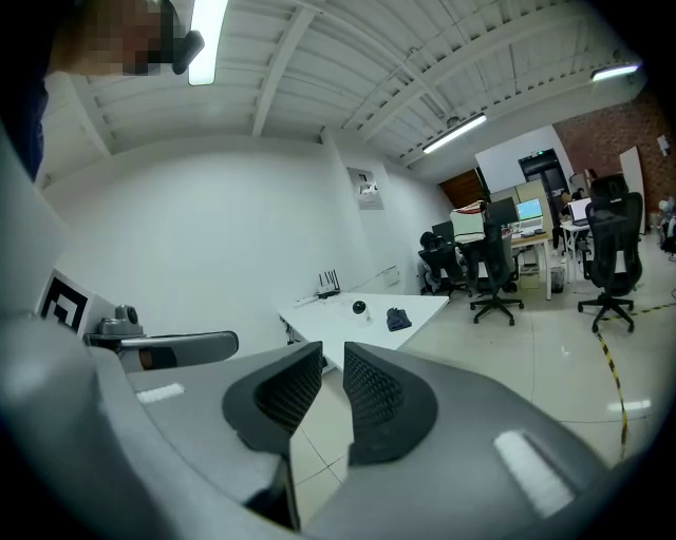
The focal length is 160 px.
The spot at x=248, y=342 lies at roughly 1.16 metres from the camera.
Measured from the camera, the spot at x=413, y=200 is 2.92 metres away.
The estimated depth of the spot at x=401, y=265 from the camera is 2.04 metres.
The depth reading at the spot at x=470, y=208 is 1.11 metres.
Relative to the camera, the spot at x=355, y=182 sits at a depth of 1.79 metres.
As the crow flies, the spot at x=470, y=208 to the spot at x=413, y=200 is 2.02 metres.
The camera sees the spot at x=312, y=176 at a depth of 1.72 metres.
